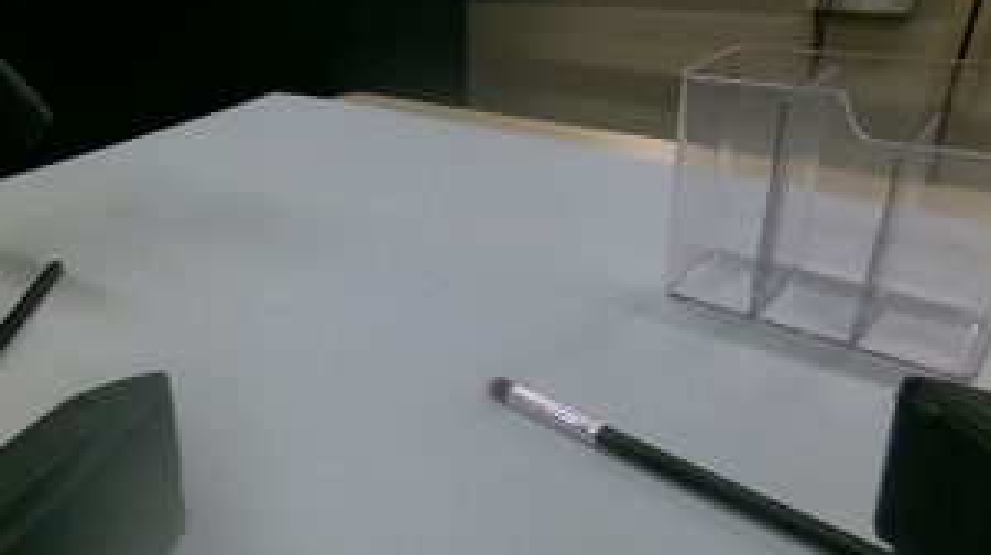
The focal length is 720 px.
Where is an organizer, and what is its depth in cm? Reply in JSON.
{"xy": [867, 163], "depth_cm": 25.2}
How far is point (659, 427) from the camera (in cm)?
26.0
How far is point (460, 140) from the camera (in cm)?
55.1
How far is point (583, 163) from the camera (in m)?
0.491
